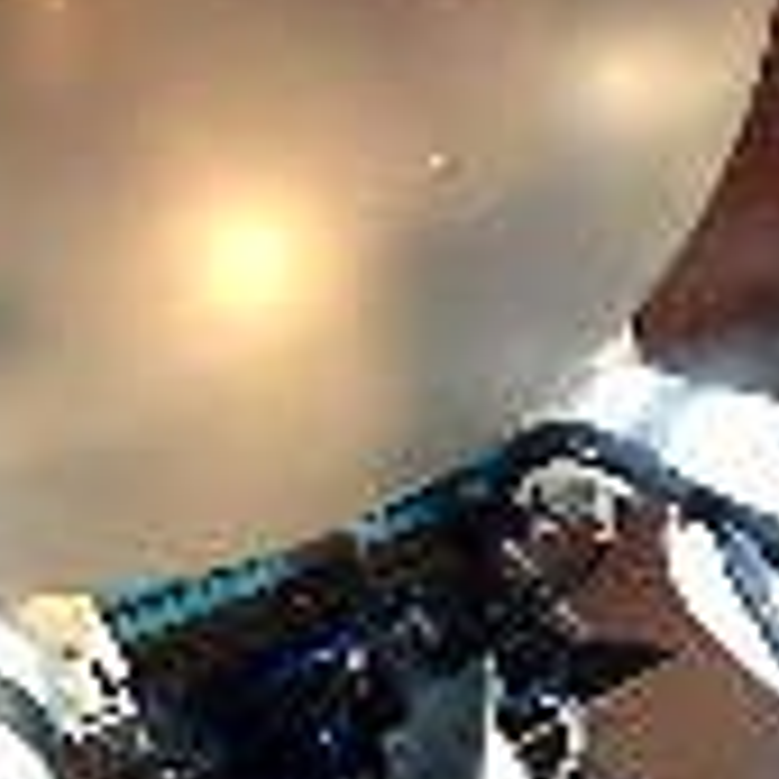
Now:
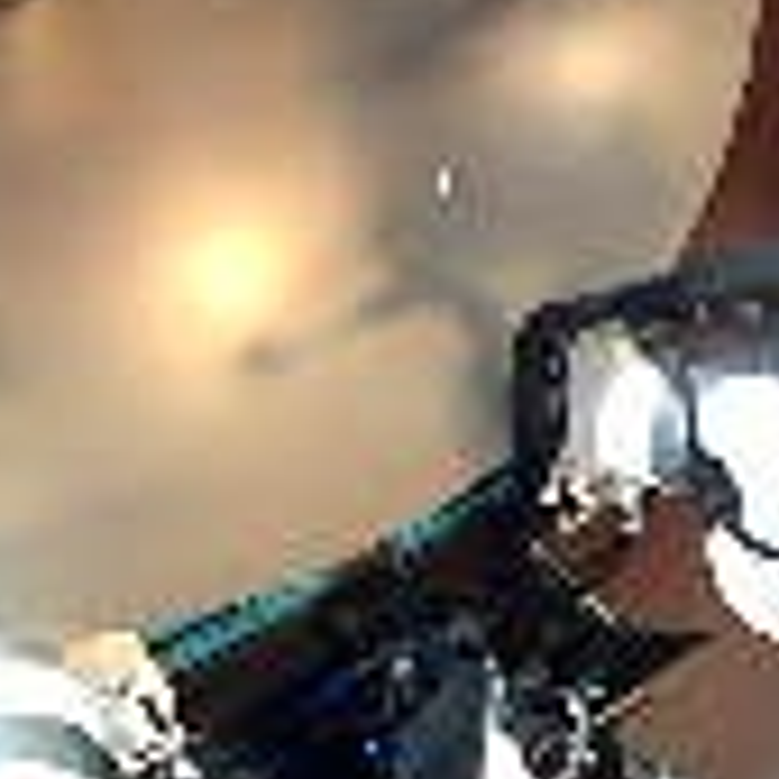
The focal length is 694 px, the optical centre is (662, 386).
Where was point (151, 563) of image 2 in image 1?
[127, 520]
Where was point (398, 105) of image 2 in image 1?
[396, 87]
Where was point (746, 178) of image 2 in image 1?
[750, 180]
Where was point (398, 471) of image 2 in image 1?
[368, 453]
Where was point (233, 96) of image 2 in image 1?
[231, 64]
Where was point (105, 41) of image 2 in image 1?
[105, 1]
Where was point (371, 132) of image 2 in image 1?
[367, 111]
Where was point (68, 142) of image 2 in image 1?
[66, 96]
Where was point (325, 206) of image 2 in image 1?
[318, 178]
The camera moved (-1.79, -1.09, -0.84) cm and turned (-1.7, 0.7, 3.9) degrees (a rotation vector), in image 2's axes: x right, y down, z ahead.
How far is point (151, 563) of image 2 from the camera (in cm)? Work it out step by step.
Same point in image 1: (127, 520)
Lens distortion: too large to triangulate
Depth ≈ 30.3 cm
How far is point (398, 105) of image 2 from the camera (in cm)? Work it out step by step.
Same point in image 1: (396, 87)
Lens distortion: too large to triangulate
Depth ≈ 35.8 cm
